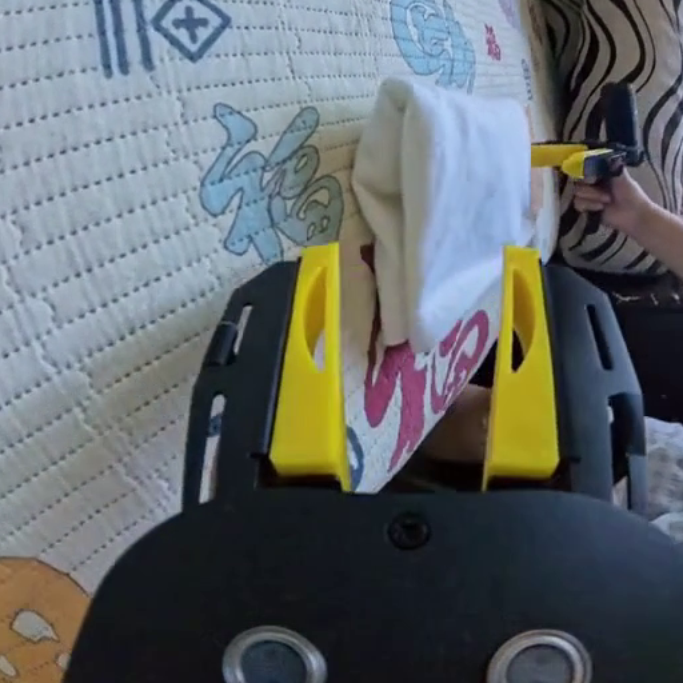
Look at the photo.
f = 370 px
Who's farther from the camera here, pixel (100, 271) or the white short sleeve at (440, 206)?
the white short sleeve at (440, 206)

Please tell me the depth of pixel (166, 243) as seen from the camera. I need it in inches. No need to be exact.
about 5 inches

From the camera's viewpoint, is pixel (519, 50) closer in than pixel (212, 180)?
no

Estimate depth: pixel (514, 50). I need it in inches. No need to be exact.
about 14 inches

